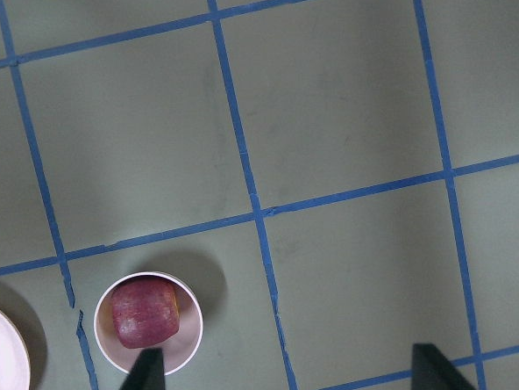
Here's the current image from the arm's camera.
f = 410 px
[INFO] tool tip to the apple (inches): 12.4
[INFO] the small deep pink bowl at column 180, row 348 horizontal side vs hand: left
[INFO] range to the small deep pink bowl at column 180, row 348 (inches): 18.9
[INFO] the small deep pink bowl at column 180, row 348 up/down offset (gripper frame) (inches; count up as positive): -5.5
